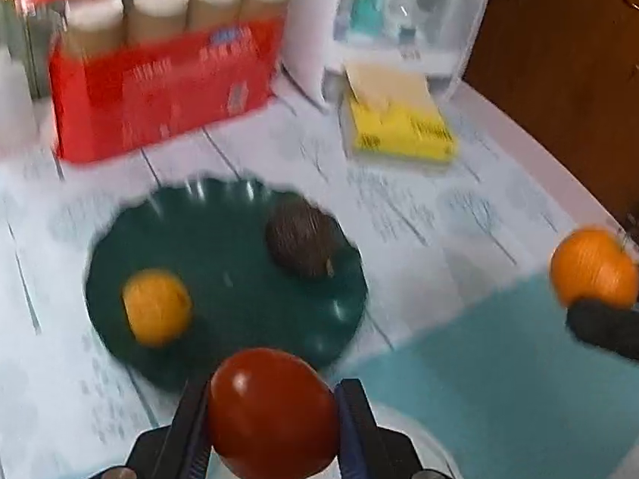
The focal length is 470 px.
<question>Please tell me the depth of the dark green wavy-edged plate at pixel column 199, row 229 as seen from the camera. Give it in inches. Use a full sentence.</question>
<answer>The distance from the camera to the dark green wavy-edged plate at pixel column 199, row 229 is 17.5 inches.</answer>
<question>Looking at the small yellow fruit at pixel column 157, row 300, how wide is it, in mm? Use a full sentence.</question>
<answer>The small yellow fruit at pixel column 157, row 300 measures 49 millimeters across.</answer>
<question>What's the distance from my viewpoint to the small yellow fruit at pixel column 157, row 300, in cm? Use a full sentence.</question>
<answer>The distance from the camera to the small yellow fruit at pixel column 157, row 300 is 33.9 centimeters.</answer>
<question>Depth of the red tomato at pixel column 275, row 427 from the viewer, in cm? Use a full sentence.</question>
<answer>Seen from the camera, the red tomato at pixel column 275, row 427 lies at a depth of 10.0 centimeters.</answer>
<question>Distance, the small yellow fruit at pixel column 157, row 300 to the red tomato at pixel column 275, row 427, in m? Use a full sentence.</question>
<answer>The distance of the small yellow fruit at pixel column 157, row 300 from the red tomato at pixel column 275, row 427 is about 0.253 meters.</answer>
